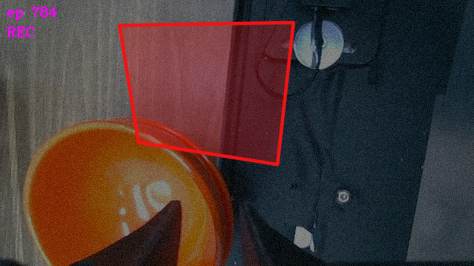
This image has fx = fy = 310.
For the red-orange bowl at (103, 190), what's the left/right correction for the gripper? Compared with the fingertips, the red-orange bowl at (103, 190) sits off to the side by 0.069 metres to the left.
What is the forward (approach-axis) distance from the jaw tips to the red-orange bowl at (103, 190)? Along the gripper's pointing direction, the red-orange bowl at (103, 190) lies ahead of the fingertips by 0.034 metres.
